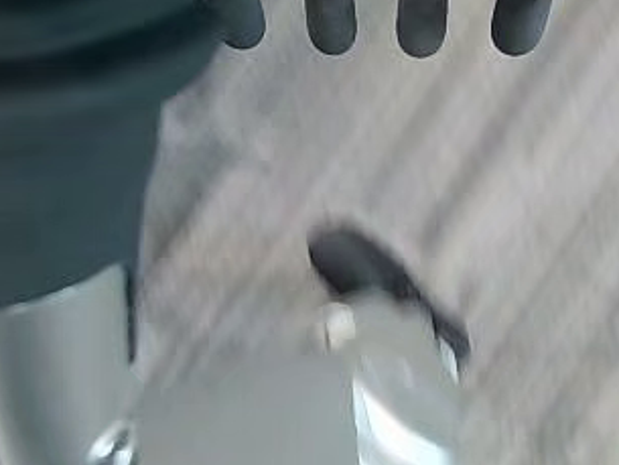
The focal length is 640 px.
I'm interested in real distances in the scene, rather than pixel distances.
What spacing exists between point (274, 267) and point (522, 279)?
0.229 m

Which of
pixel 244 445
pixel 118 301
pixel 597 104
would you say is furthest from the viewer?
pixel 597 104

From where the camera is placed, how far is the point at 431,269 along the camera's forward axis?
1.924 ft

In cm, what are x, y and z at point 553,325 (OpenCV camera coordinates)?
(22.4, 8.5, 57.8)

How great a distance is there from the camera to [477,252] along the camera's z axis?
58.2 cm

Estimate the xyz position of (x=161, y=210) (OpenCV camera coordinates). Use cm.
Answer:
(-13.8, -2.3, 62.2)

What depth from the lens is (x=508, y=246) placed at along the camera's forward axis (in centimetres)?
57.9

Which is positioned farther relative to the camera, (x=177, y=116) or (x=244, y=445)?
(x=177, y=116)

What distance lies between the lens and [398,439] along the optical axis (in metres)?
0.305

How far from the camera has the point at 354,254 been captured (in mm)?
596

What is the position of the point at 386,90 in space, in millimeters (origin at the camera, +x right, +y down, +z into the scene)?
(72, -134, 589)

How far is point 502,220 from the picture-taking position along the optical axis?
1.897 feet

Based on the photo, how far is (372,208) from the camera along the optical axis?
592 millimetres

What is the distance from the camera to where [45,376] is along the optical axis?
0.074m

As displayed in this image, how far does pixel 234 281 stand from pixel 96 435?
0.530 meters

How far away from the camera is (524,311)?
0.581 meters

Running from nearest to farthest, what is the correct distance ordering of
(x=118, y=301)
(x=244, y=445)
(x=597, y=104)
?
(x=118, y=301) < (x=244, y=445) < (x=597, y=104)

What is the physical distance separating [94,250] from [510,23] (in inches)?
5.08

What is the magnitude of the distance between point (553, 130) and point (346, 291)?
24.2cm

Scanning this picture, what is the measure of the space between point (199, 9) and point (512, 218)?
0.549 meters

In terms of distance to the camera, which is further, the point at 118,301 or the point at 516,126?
the point at 516,126

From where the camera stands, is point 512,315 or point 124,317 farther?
point 512,315
